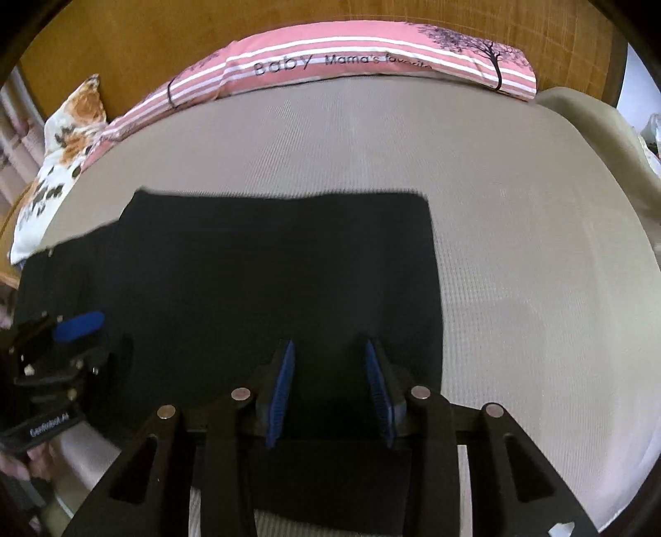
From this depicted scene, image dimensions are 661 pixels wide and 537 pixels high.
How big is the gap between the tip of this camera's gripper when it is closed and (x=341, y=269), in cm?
4.9

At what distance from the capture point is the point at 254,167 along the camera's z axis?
0.222 metres

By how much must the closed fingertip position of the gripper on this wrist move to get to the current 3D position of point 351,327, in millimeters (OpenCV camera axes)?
(11, -11, 7)

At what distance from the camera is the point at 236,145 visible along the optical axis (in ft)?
0.820

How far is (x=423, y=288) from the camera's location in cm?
14.4

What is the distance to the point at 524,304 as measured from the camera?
0.432 ft

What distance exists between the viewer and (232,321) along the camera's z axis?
146 mm

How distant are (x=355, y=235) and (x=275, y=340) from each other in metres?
0.083

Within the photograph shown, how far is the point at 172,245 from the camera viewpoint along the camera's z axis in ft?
0.588

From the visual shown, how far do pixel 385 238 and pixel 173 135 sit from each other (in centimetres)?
38.7

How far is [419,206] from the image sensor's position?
17.3 centimetres

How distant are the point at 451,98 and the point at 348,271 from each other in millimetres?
315

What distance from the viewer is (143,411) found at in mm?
122

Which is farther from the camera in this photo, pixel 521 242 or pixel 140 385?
pixel 521 242

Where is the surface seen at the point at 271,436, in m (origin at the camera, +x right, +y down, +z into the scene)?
(-0.017, 0.047, 0.065)

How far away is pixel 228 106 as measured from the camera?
0.317m

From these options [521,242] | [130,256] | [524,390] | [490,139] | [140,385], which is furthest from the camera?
[490,139]

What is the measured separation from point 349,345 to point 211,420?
84 millimetres

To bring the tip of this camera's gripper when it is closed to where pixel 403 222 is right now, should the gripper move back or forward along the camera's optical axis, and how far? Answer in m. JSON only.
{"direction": "forward", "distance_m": 0.038}

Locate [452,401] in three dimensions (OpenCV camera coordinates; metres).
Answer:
(0.067, 0.067, 0.116)

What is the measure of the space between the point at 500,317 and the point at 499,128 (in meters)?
0.252

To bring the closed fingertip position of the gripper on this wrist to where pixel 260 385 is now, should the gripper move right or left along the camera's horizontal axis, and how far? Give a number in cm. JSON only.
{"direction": "left", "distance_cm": 2.5}

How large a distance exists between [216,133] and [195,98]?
0.607ft

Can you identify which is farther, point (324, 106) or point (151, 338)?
point (324, 106)

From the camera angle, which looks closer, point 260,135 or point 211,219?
point 211,219

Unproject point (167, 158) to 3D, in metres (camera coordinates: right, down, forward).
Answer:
(-0.227, -0.172, 0.276)

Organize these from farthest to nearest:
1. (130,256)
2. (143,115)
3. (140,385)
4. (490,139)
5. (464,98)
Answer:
1. (143,115)
2. (464,98)
3. (490,139)
4. (130,256)
5. (140,385)
